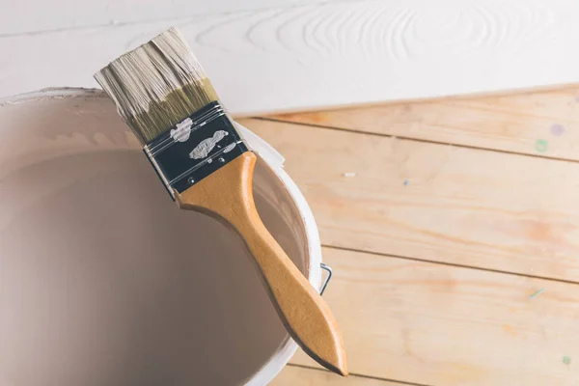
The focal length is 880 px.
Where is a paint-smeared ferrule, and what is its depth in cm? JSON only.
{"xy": [195, 149], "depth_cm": 48.7}
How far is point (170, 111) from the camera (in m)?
0.49
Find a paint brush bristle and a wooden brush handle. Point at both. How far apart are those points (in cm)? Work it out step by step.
Paint brush bristle: at (156, 85), depth ≈ 49.7 cm
Wooden brush handle: at (270, 260), depth ≈ 46.2 cm
Difference across the image ≈ 11.6 cm
Depth difference = 49.7 − 46.2 = 3.5 cm
Straight-line distance = √(difference across the image² + depth difference²) = √(11.6² + 3.5²) = 12.1 cm
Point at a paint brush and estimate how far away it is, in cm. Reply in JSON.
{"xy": [213, 174], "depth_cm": 48.4}
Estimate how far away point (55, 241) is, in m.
0.62
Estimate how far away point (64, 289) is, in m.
0.62
